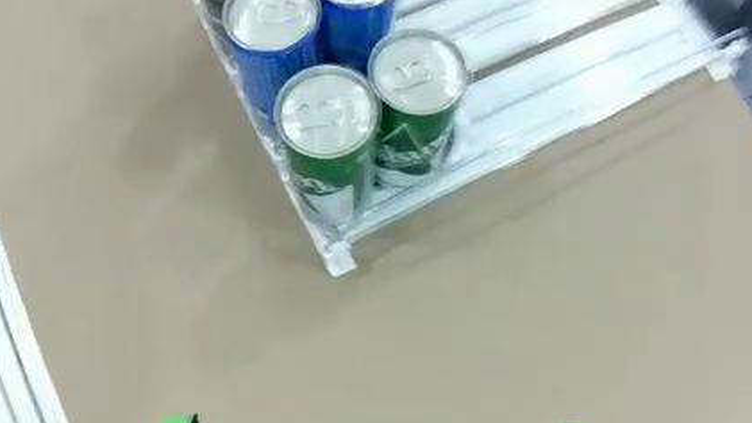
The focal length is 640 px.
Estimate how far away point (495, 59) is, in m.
0.473
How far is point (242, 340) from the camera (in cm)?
43.6
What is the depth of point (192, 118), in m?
0.470
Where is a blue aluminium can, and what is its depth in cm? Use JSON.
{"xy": [272, 13], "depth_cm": 33.0}
